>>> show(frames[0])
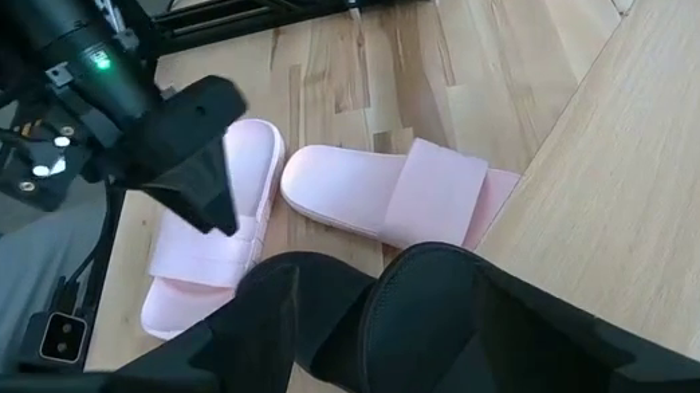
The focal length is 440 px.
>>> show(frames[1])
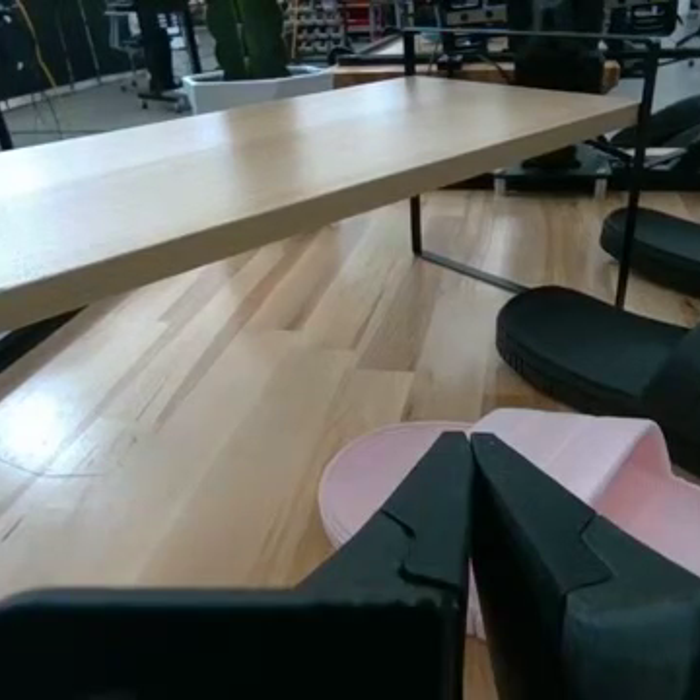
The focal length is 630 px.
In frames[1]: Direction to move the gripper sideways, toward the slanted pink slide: right.
